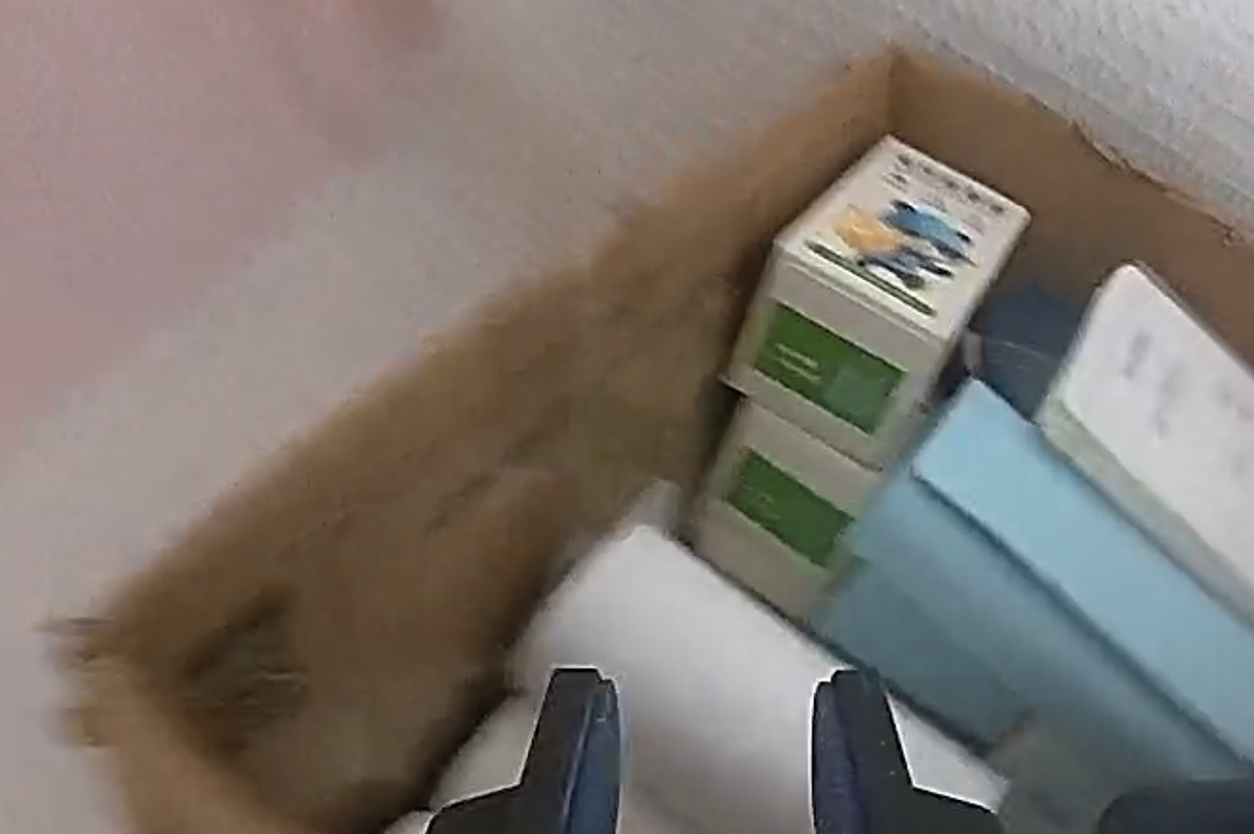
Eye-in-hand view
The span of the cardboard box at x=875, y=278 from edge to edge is 5.0 centimeters.
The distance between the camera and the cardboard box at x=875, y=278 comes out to 28.8 centimeters.
